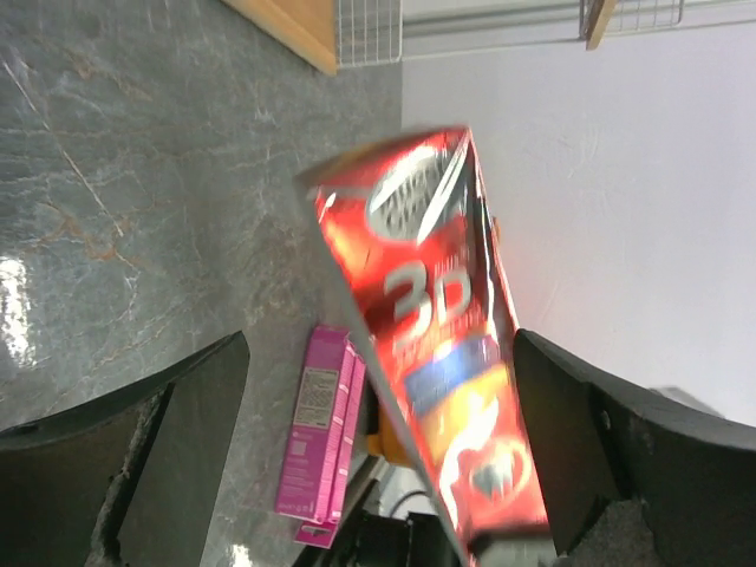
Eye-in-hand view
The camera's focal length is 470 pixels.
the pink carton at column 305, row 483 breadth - 5 cm
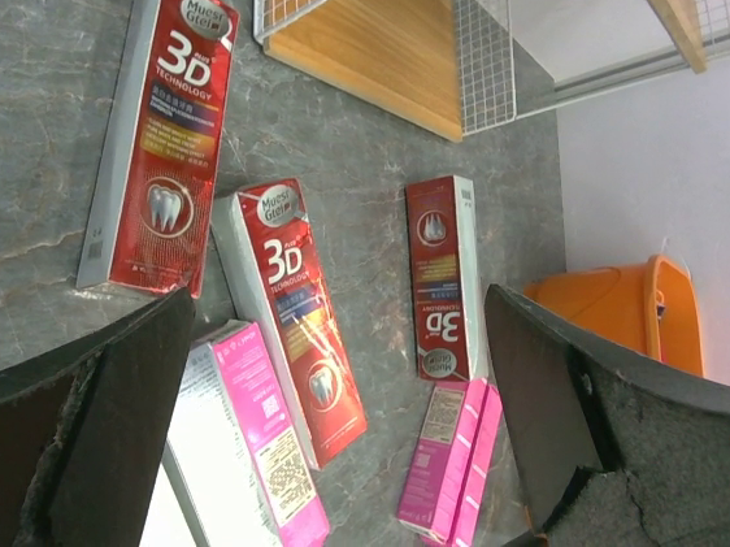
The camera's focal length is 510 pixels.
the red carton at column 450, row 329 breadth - 6 cm
